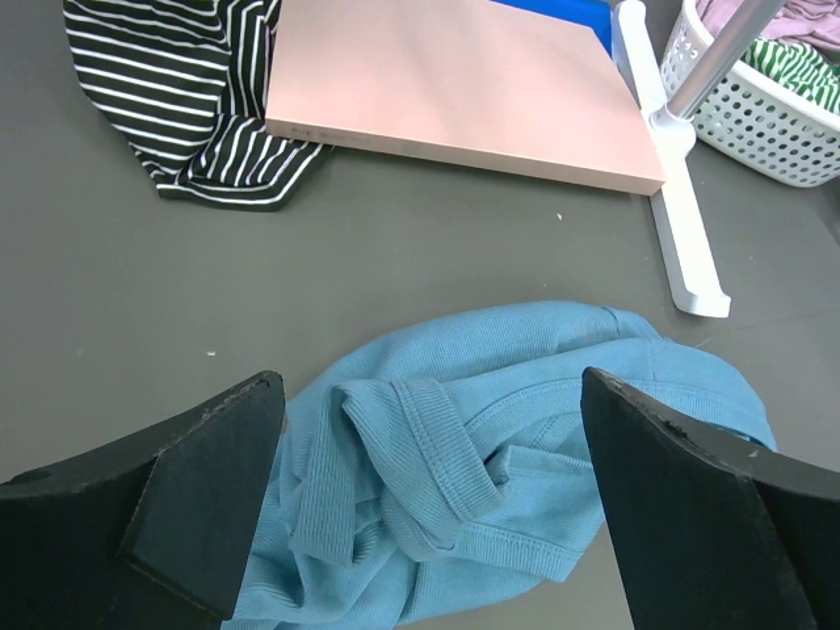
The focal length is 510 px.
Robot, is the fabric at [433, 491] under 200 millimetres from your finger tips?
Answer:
Yes
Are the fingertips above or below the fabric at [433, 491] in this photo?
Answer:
Above
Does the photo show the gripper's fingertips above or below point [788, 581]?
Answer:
Above
